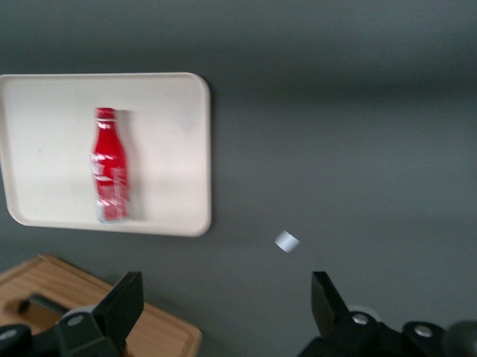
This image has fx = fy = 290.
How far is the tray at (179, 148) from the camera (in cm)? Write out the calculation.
True span: about 27.2 cm
Edge pixels: (105, 74), (105, 230)
Span in pixels = 230 - 74 = 156 px
Depth = focal length * true span / span in pixels = 290 * 27.2 / 156 = 50.6 cm
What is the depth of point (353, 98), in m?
0.447
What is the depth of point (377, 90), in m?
0.443
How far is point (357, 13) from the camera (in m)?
0.418
